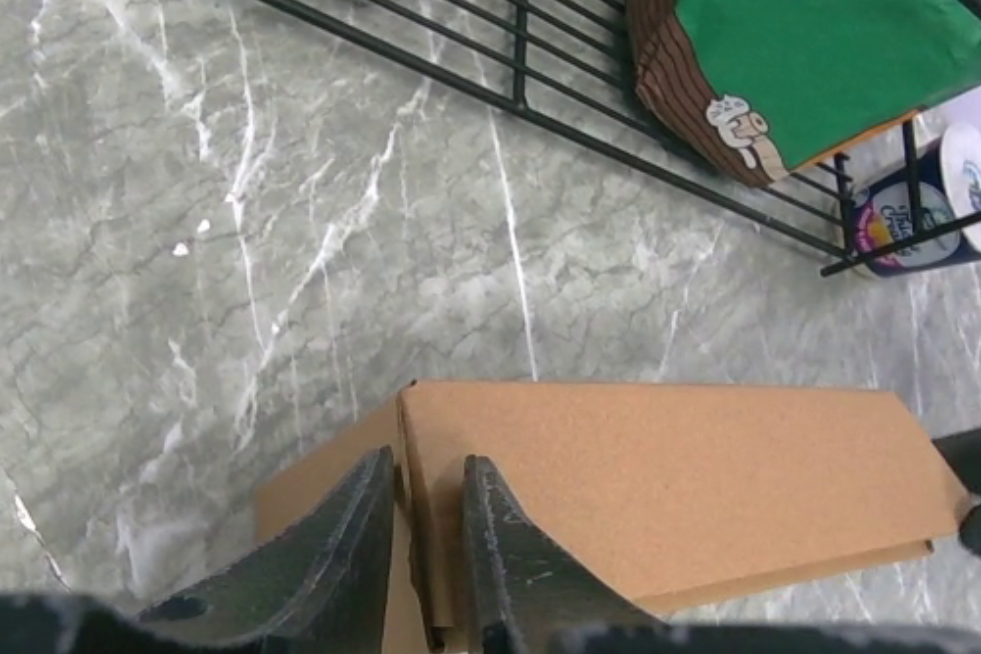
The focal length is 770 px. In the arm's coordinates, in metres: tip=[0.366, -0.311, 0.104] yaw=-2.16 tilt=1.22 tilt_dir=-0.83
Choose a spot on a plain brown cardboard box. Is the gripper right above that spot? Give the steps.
Plain brown cardboard box: at (698, 494)
Going straight down, the gripper lands at: (427, 471)
Gap right in the picture ≈ 0.069 m
Gap up in the picture ≈ -0.001 m
Picture right, in the arm's axes = (cos(yaw), sin(yaw)) = (cos(-2.16), sin(-2.16)) = (-0.556, -0.831)
Picture up, in the arm's axes = (-sin(yaw), cos(yaw)) = (0.831, -0.556)
Move = gap right * picture right + gap up * picture up = 0.069 * (-0.556, -0.831) + (-0.001) * (0.831, -0.556) = (-0.039, -0.057) m
Target = tip + move = (0.366, -0.311) + (-0.039, -0.057) = (0.327, -0.368) m
Length of the move = sqrt((-0.039)^2 + (-0.057)^2) = 0.069 m
Lined up (within 0.02 m)? 0.069 >= 0.02, so no
